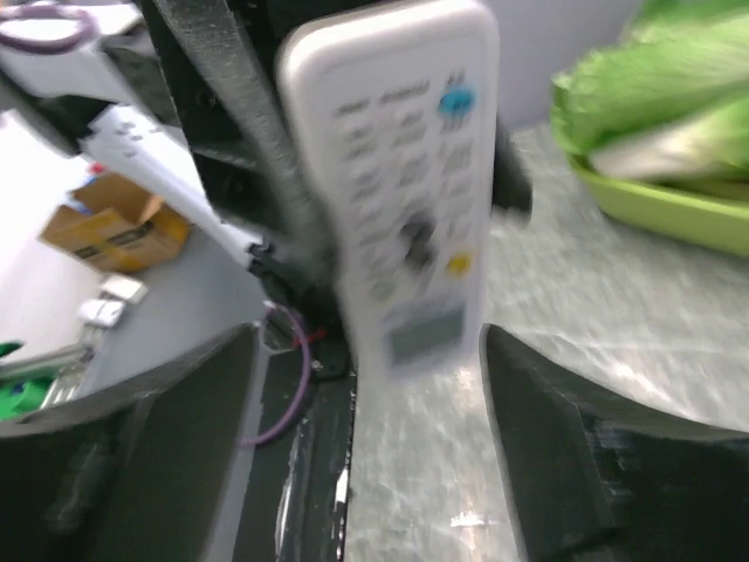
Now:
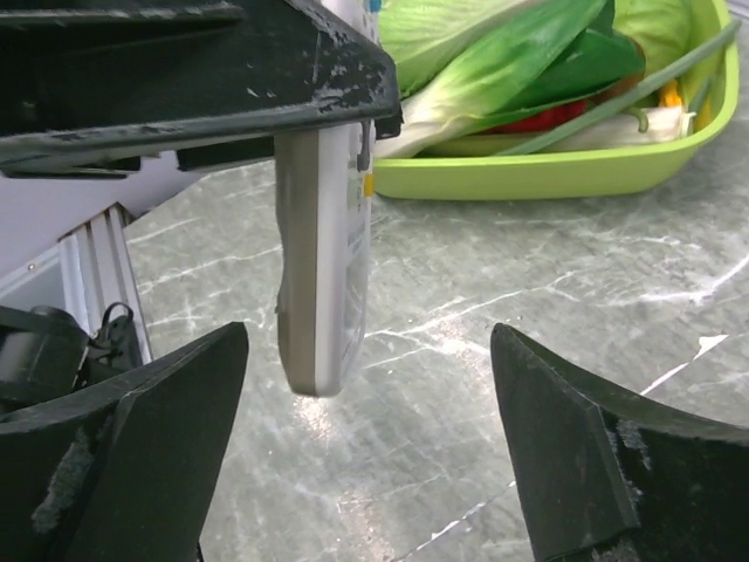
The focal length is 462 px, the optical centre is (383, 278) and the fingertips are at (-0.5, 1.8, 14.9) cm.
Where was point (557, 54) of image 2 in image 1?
out of view
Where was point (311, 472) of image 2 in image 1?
[453, 420]
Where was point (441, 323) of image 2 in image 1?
[618, 348]
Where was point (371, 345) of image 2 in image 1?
[544, 343]
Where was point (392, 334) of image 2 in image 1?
[567, 340]
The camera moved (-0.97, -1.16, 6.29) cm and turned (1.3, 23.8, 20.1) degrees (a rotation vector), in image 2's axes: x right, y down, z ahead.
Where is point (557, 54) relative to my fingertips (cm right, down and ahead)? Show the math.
In image 1: out of view, so can't triangulate
Estimated depth ~ 31.4 cm
Right of the camera ~ 12.0 cm
Down from the camera ~ -15.4 cm
Offset = (right, down, depth) - fingertips = (12.0, -15.4, 31.4) - (-0.5, 1.8, 14.9) = (12.5, -17.2, 16.5) cm
Would the fingertips close on that exact spot? no
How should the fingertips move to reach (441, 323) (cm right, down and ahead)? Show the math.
In image 1: (618, 348)
Lens distortion: small, but the point shifts too little to triangulate reliably
Estimated depth ~ 40.6 cm
Right of the camera = (x - centre x) * depth / focal length = (441 - 383) * 40.6 / 462 = 5.1 cm
Down from the camera = (y - centre y) * depth / focal length = (323 - 278) * 40.6 / 462 = 4.0 cm
Offset = (right, down, depth) - fingertips = (5.1, 4.0, 40.6) - (-0.5, 1.8, 14.9) = (5.6, 2.2, 25.7) cm
Would the fingertips close on that exact spot? no
